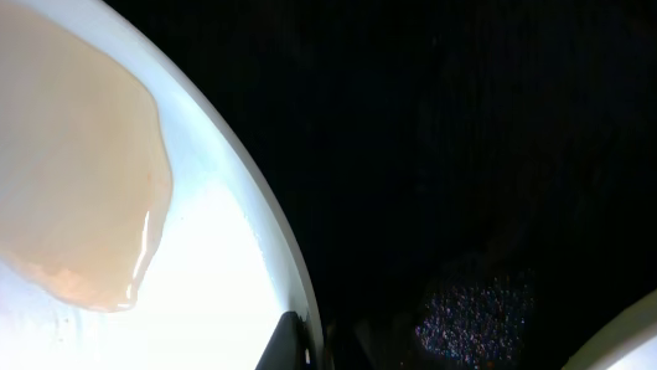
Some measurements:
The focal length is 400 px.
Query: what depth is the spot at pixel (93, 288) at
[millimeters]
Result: 100 mm.
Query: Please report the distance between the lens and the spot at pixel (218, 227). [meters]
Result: 0.091 m.
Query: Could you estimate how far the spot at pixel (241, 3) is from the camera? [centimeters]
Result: 8.0 cm.
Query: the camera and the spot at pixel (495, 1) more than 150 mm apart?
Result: No.
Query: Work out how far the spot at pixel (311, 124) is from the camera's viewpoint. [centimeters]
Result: 8.4 cm.
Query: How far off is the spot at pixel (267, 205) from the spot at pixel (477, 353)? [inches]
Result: 2.4 in.
